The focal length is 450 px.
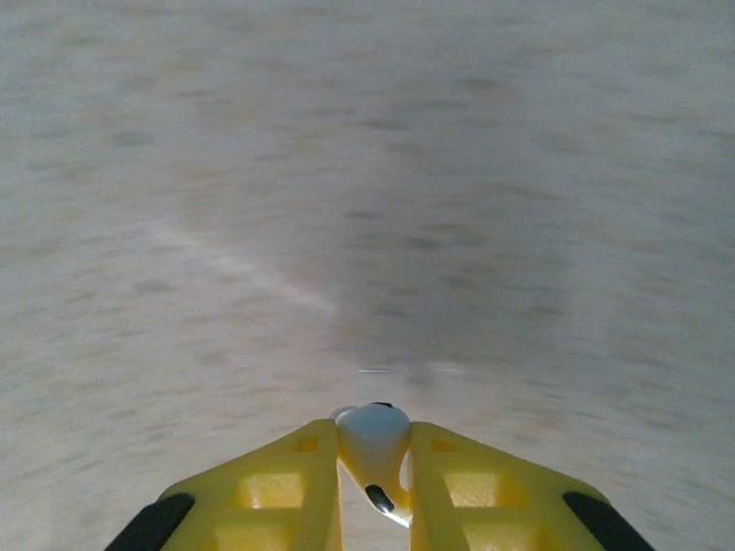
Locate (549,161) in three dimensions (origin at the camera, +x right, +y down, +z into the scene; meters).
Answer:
(0.036, -0.024, 0.090)

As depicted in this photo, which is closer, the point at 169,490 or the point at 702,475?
the point at 169,490

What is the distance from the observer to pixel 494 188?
0.306ft

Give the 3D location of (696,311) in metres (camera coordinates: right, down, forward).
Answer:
(0.070, 0.007, 0.095)

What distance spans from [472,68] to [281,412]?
9.7 centimetres

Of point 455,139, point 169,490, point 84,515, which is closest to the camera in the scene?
point 169,490

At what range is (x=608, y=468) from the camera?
0.11m

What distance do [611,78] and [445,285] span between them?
52 millimetres

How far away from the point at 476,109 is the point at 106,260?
0.10 metres

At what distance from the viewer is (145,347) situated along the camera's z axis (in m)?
0.12

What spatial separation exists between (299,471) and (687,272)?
8.6cm

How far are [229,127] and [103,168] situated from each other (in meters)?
0.03

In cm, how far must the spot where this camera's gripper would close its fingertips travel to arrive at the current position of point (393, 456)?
0.5

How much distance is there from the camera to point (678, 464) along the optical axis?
0.358ft

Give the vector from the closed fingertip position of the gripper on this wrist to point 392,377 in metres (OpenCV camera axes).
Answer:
(0.004, -0.010, 0.021)

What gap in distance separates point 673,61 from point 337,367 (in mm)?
95

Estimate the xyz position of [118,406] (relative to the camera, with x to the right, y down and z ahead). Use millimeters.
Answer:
(-75, 38, 134)

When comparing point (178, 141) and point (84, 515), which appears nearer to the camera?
point (178, 141)

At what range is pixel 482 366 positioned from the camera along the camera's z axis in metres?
0.11

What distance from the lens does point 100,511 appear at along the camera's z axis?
15.3 cm

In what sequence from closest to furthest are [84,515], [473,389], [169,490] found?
[169,490] → [473,389] → [84,515]

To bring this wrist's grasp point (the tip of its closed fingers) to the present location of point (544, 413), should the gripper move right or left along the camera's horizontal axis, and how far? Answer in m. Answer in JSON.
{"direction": "right", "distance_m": 0.042}

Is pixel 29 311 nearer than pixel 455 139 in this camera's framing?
No

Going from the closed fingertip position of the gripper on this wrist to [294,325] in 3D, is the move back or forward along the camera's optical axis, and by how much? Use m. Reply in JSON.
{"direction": "forward", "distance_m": 0.020}

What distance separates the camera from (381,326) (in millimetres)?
109

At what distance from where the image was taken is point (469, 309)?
104 millimetres

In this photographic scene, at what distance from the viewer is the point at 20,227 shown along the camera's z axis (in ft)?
0.38
